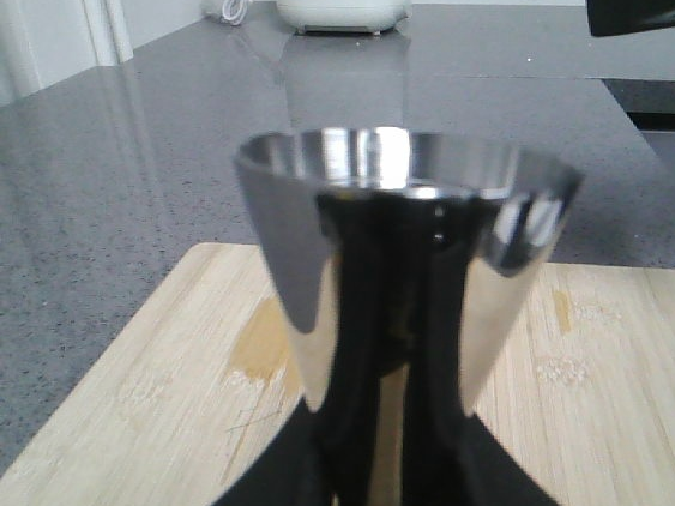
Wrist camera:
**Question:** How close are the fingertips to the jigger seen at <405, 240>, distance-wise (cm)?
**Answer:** Approx. 6.8 centimeters

